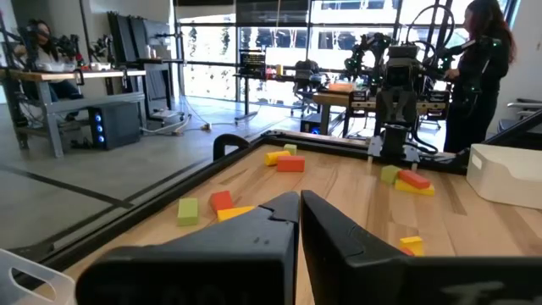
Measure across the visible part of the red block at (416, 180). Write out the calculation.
Real size ≈ 6.3 cm
Opposite edges: (399, 172), (428, 187)
Size in pixels = sqrt((428 - 399)^2 + (187 - 172)^2) = 33 px
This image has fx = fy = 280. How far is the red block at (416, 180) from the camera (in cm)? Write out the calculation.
Distance = focal length * real size / size in pixels = 280 * 6.3 / 33 = 53.5 cm
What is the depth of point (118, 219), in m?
0.406
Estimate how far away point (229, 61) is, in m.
4.600
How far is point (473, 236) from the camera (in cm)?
42.1
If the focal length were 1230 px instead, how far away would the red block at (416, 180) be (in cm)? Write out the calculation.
Distance = focal length * real size / size in pixels = 1230 * 6.3 / 33 = 234.8 cm
